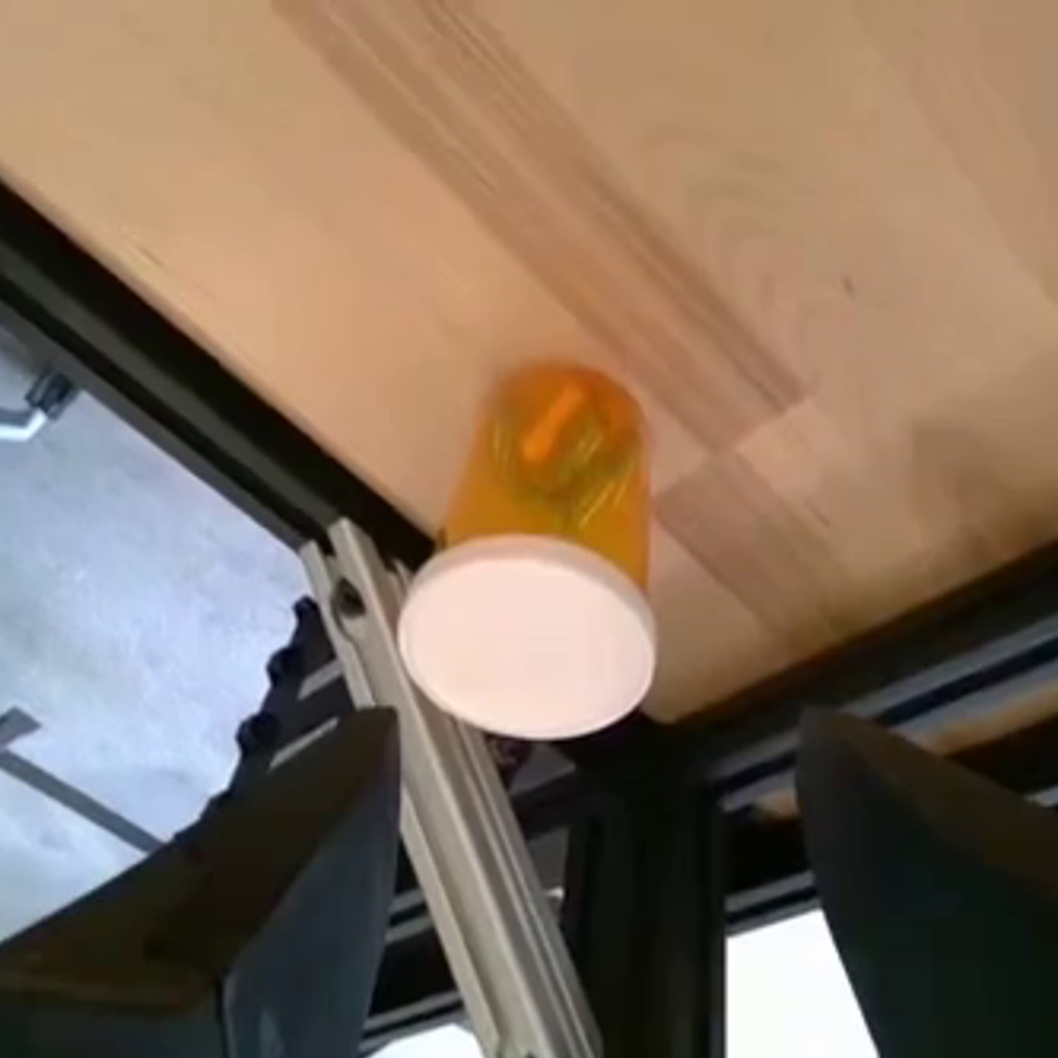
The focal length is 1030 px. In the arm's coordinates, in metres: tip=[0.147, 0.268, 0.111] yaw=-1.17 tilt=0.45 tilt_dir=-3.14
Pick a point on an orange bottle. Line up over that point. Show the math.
Orange bottle: at (535, 573)
Going straight down, the gripper lands at: (694, 236)
Offset right in the picture ≈ -0.018 m
Offset up in the picture ≈ -0.027 m
Picture right, in the arm's axes = (cos(yaw), sin(yaw)) = (cos(-1.17), sin(-1.17)) = (0.390, -0.921)
Picture up, in the arm's axes = (-sin(yaw), cos(yaw)) = (0.921, 0.390)
Move = offset right × picture right + offset up × picture up = -0.018 × (0.390, -0.921) + (-0.027) × (0.921, 0.390) = (-0.032, 0.006) m
New position = tip + move = (0.147, 0.268) + (-0.032, 0.006) = (0.115, 0.274) m
Distance to move = √((-0.032)² + 0.006²) = 0.033 m
Lined up to begin with (within 0.02 m)? 0.033 ≥ 0.02, so no
